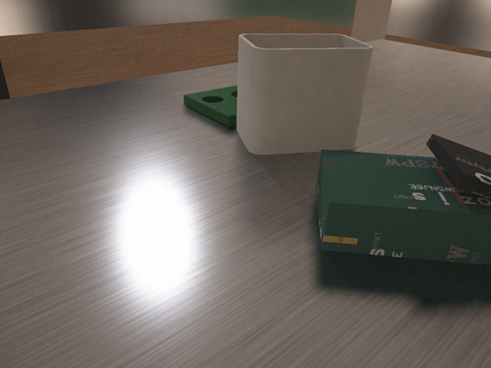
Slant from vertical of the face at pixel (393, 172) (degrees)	90
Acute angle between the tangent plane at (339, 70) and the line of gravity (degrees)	0
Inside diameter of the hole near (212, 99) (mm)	22
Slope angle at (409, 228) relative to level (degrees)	90
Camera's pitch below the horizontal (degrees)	29
